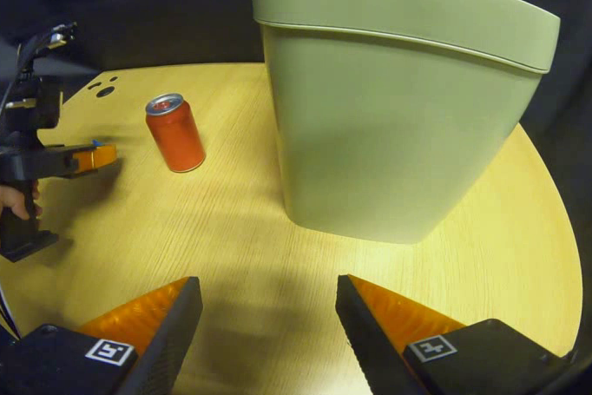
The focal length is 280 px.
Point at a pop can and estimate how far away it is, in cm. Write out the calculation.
Pixel: (175, 132)
Opposite edges: (154, 140), (197, 126)
Span in the image = √((197 − 154)² + (140 − 126)²) = 45 px
Real span ≈ 6.0 cm
Distance = focal length × real span / span in the image = 280 × 6.0 / 45 = 37.3 cm
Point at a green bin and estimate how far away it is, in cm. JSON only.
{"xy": [395, 106], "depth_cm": 14.7}
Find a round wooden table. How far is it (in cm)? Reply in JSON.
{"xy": [247, 253], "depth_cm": 28.7}
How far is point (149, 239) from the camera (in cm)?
31.4
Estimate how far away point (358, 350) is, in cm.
9.4
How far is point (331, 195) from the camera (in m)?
0.238
